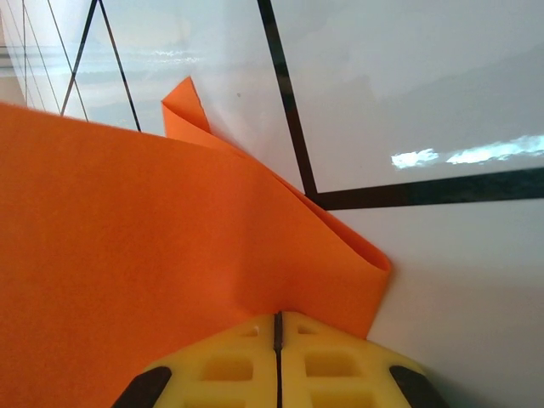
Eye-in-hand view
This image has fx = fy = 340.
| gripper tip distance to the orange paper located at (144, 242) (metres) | 0.043 |
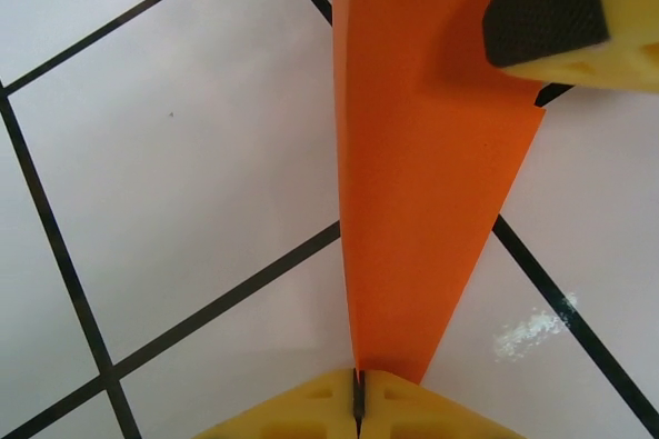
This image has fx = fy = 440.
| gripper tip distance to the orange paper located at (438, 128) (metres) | 0.065 |
